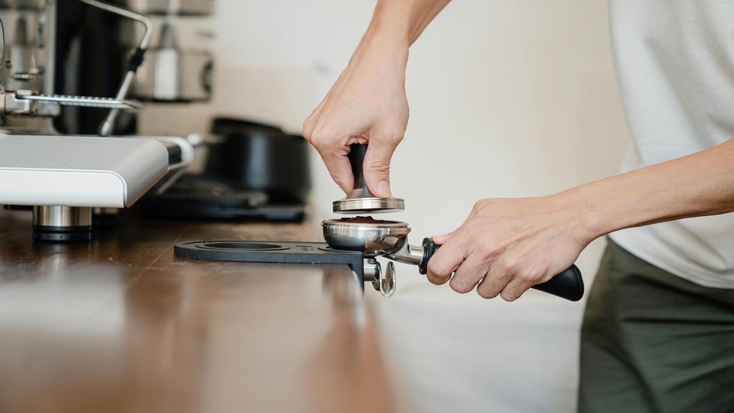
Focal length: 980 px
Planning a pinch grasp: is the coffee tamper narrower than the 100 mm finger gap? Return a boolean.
True
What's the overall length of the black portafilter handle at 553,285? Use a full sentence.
Measured along its longest side, the black portafilter handle at 553,285 is about 137 mm.
